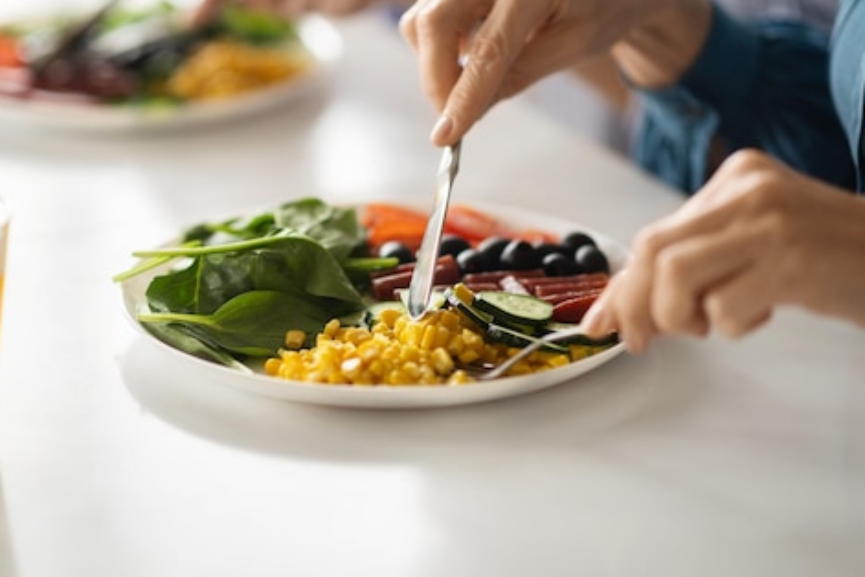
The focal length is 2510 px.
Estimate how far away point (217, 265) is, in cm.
140.5
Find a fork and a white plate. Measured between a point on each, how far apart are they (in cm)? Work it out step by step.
Fork: pixel (524, 353), depth ~ 131.5 cm
White plate: pixel (390, 392), depth ~ 129.6 cm
Difference in the image plane ~ 7.3 cm
Depth difference = 131.5 - 129.6 = 1.9 cm
Straight-line distance = sqrt(difference in the image plane**2 + depth difference**2) = sqrt(7.3**2 + 1.9**2) = 7.5 cm
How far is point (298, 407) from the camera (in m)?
1.351
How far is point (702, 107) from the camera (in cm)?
174.4
